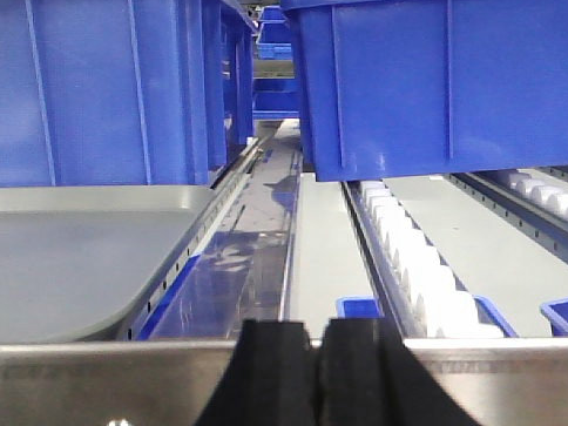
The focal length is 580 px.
Given point x=54, y=353 and point x=433, y=330, return the one farther from the camera.
(A) point x=54, y=353
(B) point x=433, y=330
Answer:
B
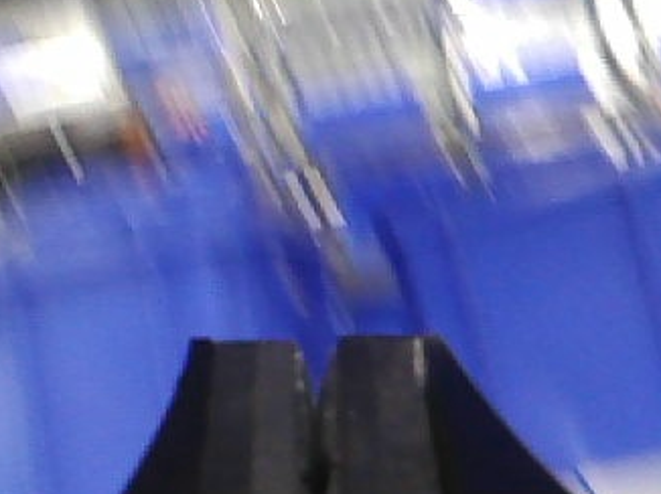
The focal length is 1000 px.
Given point x=147, y=316 and point x=576, y=345, return the one farther from the camera.
(A) point x=576, y=345
(B) point x=147, y=316
Answer:
A
